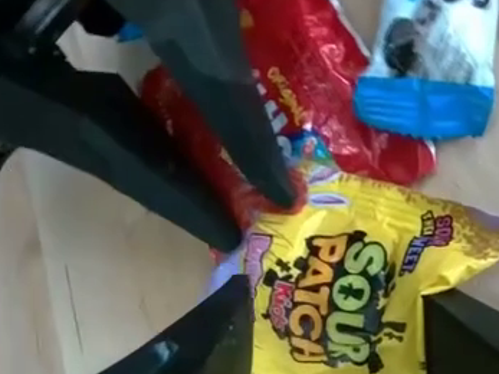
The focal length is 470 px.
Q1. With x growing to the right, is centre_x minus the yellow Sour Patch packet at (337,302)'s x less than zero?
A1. yes

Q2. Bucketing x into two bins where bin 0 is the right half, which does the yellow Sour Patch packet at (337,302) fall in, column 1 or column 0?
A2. column 0

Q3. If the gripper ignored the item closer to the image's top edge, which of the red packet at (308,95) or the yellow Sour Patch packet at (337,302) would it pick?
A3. the yellow Sour Patch packet

